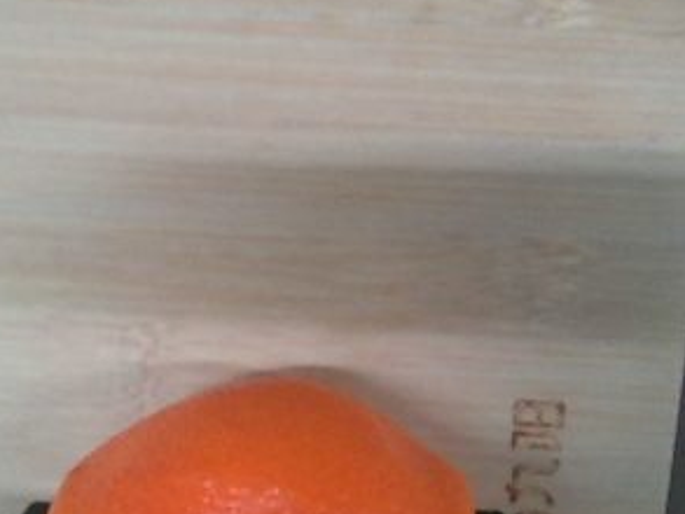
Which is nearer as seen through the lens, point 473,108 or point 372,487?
point 372,487

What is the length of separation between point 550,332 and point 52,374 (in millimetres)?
94

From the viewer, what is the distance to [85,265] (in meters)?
0.167

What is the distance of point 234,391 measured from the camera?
6.02 inches

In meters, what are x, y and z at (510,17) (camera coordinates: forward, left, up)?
(0.161, -0.030, 0.043)

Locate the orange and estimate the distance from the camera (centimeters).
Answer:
(255, 496), 12.9 centimeters

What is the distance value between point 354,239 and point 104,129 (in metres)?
0.050

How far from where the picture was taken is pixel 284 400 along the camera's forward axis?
14.9 cm

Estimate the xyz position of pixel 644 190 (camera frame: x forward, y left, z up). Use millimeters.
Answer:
(167, -55, 12)

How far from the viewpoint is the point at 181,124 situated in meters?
0.163

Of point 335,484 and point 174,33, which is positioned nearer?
point 335,484

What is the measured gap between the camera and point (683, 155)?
0.166m

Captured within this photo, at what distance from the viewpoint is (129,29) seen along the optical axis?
6.27 inches

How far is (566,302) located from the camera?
6.73 inches

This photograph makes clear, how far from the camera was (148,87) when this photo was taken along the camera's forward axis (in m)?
0.161

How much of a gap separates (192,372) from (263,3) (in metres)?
0.069

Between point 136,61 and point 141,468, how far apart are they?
0.072 m

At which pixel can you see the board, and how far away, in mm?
(132, 108), 162 mm
